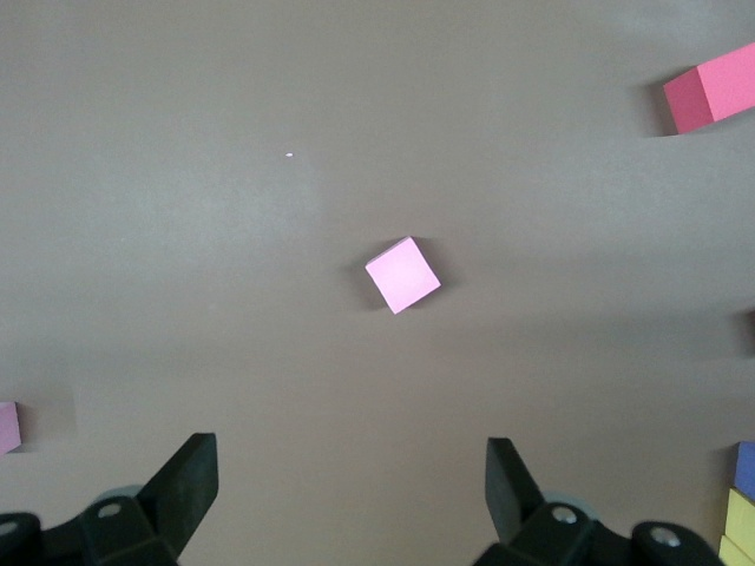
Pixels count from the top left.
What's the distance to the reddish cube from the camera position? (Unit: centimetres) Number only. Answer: 46.1
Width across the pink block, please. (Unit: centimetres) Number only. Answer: 6.0
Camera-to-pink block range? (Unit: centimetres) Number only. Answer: 49.6
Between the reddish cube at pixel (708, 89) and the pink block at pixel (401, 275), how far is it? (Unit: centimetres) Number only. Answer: 36.5
